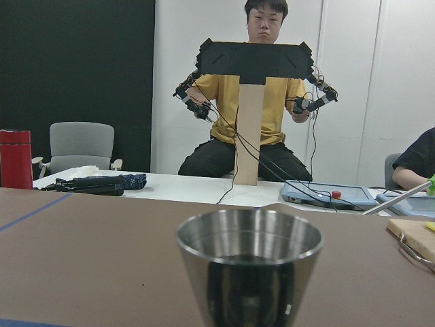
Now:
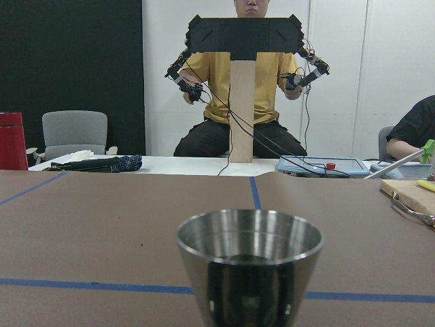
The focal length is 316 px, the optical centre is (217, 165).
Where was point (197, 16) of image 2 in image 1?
[209, 39]
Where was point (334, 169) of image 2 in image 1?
[339, 198]
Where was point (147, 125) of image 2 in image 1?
[153, 139]
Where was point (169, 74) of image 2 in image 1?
[177, 93]
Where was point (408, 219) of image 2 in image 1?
[416, 265]
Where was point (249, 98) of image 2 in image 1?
[257, 121]
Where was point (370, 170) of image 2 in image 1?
[376, 200]
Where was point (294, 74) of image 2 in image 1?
[302, 98]
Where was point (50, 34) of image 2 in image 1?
[63, 46]
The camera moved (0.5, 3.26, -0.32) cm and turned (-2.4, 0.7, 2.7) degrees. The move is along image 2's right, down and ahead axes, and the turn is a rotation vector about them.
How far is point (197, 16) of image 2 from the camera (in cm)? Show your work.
Same point in image 1: (209, 39)
Lens distortion: small
Corrected for the turn = (209, 39) rotated by (2.4, -0.7, -2.7) degrees = (199, 24)
Disparity in y = 24 - 16 = 8 px, too small to triangulate
Estimated depth ≈ 116.6 cm
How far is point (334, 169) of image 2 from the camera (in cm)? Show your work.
Same point in image 1: (339, 198)
Lens distortion: small
Corrected for the turn = (339, 198) rotated by (2.4, -0.7, -2.7) degrees = (335, 179)
Disparity in y = 179 - 169 = 10 px
Pixels from centre = 179 - 165 = 14 px
Depth = (focal length * move down - pixels from centre * move ahead) / disparity = (316 * 3.26 - 14 * (-0.32)) / 10 = (1030.16 - (-4.48)) / 10 = 1034.64 / 10 = 103.5 cm
